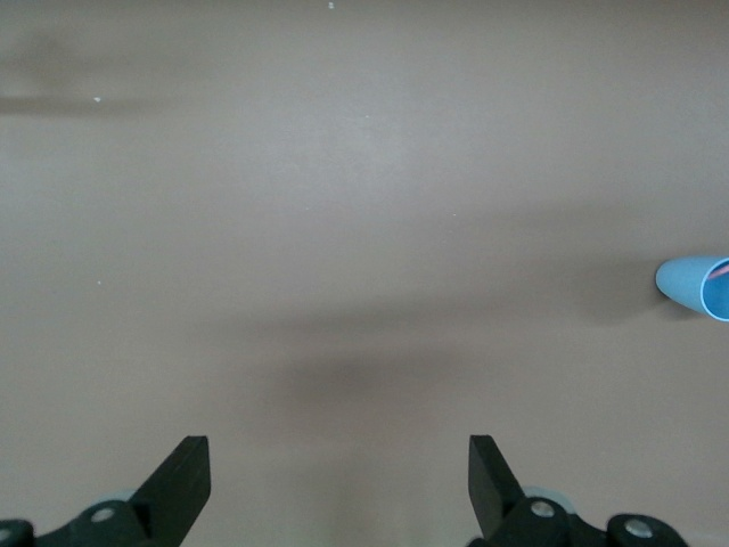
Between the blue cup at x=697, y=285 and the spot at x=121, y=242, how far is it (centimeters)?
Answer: 74.7 centimetres
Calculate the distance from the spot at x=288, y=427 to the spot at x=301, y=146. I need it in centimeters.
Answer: 40.4 centimetres
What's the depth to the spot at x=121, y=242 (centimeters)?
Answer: 60.6 centimetres
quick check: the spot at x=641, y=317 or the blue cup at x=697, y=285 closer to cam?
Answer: the blue cup at x=697, y=285
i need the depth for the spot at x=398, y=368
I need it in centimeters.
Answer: 64.0 centimetres
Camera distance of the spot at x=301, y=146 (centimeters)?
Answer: 58.8 centimetres
